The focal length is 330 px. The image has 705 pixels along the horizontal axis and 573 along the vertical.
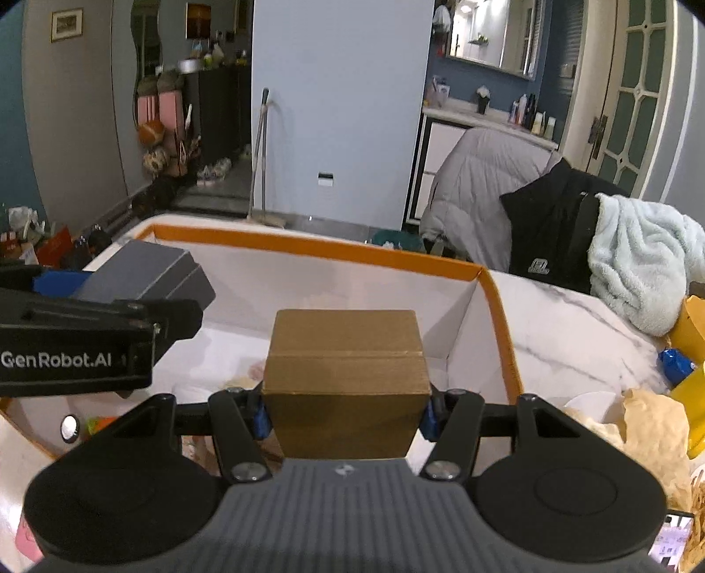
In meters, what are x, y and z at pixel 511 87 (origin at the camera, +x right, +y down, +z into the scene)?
(1.052, -1.368, 1.640)

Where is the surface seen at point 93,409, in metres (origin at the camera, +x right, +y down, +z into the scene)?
(-0.240, 0.103, 0.227)

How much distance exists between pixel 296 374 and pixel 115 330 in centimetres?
5.7

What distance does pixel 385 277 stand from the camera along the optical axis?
26.0 centimetres

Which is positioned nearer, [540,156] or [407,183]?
[540,156]

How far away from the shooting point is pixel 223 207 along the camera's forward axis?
2.145m

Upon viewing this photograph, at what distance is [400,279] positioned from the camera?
0.260m

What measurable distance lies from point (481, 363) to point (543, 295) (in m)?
0.283

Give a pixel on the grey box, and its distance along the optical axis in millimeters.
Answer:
(145, 273), 137 millimeters

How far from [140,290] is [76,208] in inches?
92.18

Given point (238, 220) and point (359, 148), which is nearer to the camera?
point (359, 148)

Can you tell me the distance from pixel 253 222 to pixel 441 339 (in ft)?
5.496

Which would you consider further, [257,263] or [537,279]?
[537,279]

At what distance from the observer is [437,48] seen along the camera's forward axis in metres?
1.527

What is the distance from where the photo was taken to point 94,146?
1586mm

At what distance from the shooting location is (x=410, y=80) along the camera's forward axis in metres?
1.347

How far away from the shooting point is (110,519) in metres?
0.035

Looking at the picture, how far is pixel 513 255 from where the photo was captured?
28.20 inches

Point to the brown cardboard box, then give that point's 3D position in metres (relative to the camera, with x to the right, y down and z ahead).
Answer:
(346, 379), at (-0.001, 0.025, 0.101)
